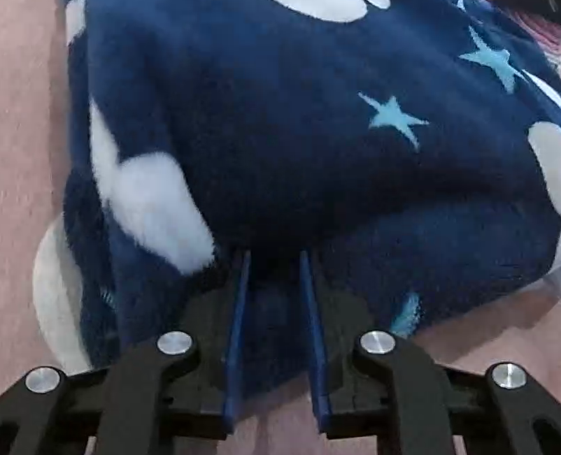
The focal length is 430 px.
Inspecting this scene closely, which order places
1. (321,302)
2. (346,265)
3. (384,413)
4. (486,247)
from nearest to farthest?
(384,413) → (321,302) → (346,265) → (486,247)

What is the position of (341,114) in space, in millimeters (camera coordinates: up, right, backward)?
(34, 18, -127)

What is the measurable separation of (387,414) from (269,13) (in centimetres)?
13.1

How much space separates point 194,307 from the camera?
0.302 ft

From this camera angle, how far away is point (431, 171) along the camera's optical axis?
13.8cm

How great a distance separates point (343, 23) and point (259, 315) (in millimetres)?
119

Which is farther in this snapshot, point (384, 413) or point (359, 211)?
point (359, 211)

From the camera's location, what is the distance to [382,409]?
2.70 inches

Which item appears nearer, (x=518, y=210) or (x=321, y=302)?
(x=321, y=302)

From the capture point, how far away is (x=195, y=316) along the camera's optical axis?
90 millimetres

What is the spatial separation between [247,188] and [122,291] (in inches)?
1.60

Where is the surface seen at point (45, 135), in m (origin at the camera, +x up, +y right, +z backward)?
(0.028, -0.078, -0.125)

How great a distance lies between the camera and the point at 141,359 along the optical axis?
73 mm

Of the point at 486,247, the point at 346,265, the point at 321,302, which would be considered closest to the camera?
the point at 321,302

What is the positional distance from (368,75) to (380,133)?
0.028 metres

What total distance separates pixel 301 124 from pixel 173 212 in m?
0.045

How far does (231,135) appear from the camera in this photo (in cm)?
11.0

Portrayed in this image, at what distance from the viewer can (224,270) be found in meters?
0.105

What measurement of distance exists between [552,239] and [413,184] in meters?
0.092

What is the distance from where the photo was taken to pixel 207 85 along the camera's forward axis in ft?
0.365

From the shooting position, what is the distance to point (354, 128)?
0.415ft

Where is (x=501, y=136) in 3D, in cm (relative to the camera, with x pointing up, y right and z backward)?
(3.5, 9.4, -16.3)

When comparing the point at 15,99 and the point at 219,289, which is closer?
the point at 219,289
